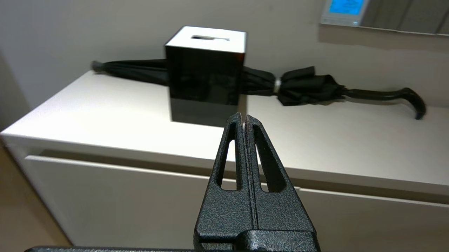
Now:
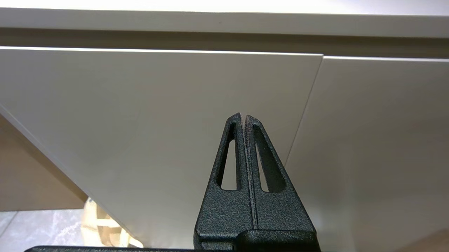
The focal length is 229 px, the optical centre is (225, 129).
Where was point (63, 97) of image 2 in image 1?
[102, 194]
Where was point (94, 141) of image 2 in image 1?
[114, 224]
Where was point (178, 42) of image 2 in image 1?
[200, 173]
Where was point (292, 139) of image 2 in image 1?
hidden
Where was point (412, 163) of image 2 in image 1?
out of view
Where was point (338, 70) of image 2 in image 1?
[310, 198]
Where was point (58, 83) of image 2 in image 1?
[102, 185]
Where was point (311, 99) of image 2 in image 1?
hidden
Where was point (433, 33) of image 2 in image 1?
[368, 185]
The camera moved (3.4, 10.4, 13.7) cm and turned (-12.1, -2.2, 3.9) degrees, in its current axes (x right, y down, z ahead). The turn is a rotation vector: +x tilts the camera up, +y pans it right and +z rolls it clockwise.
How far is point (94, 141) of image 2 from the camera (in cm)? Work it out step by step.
Same point in image 1: (114, 224)
Lens distortion: small
Without the rotation = (114, 224) rotated by (12.1, 2.2, -3.9) degrees = (136, 176)
Parallax in x = 136 - 94 = 42 px
Pixels from centre = 136 - 225 = -89 px
Depth = (focal length × move right - pixels from centre × move ahead) / parallax = (229 × 3.4 - (-89) × 13.7) / 42 = (778.6 - (-1219.3)) / 42 = 1997.9 / 42 = 47.6 cm
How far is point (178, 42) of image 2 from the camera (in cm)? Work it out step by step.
Same point in image 1: (200, 173)
Lens distortion: small
Without the rotation = (200, 173) rotated by (12.1, 2.2, -3.9) degrees = (211, 125)
Parallax in y = 125 - 42 = 83 px
Pixels from centre = 125 - 129 = -4 px
Depth = (focal length × move down - pixels from centre × move ahead) / parallax = (229 × 10.4 - (-4) × 13.7) / 83 = (2381.6 - (-54.8)) / 83 = 2436.4 / 83 = 29.4 cm
